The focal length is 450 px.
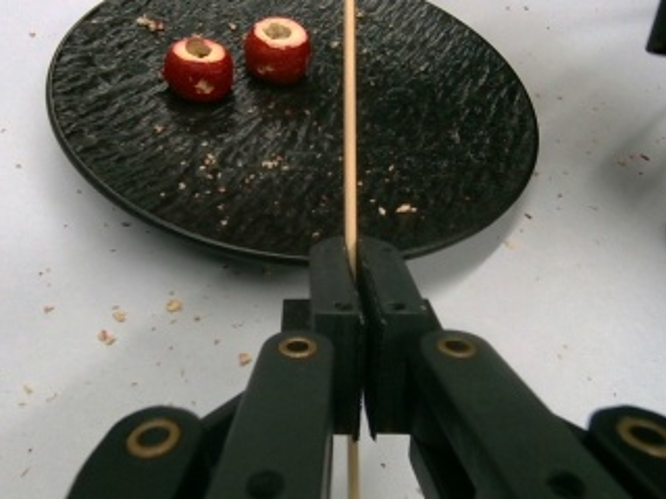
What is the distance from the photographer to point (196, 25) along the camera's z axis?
0.22 meters

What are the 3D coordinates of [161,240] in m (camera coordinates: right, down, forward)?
(-0.063, -0.003, 0.161)

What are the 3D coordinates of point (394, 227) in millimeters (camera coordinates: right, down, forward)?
(21, -8, 159)

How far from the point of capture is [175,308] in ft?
0.48

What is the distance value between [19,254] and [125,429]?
124 millimetres

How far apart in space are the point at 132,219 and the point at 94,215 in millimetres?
14

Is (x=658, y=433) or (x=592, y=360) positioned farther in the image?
(x=592, y=360)

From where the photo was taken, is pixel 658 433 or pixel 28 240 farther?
pixel 28 240

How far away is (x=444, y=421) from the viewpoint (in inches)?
2.45

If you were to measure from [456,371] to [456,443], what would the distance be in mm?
10

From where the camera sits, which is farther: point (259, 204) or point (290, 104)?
point (290, 104)

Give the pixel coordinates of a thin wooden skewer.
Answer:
(348, 125)

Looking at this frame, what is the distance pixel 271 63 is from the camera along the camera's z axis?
202 mm

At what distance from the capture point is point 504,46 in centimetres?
29.0

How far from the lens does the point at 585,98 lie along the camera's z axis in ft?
0.88

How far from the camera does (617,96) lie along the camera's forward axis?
27.3 centimetres

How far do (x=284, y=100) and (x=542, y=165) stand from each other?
0.417ft

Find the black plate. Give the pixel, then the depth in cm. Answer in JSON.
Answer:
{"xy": [444, 156], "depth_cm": 19.4}

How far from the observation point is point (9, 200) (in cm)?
15.9
